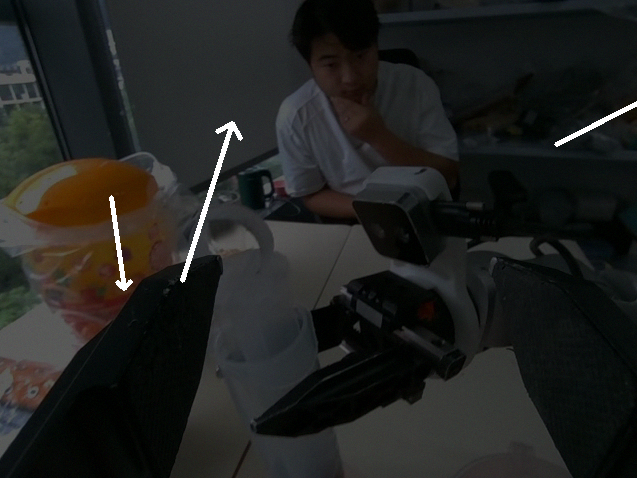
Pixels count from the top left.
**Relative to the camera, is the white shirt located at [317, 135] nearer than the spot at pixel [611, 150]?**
Yes.

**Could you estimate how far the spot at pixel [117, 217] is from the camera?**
~16.0 inches.

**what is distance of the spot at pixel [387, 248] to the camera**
~8.3 inches.

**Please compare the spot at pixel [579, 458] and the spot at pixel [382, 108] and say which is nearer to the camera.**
The spot at pixel [579, 458].

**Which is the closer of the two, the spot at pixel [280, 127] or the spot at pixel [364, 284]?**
The spot at pixel [364, 284].

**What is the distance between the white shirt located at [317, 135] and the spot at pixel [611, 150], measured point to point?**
~39.4 inches.

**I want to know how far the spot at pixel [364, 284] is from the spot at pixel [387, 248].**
~1.0 inches.

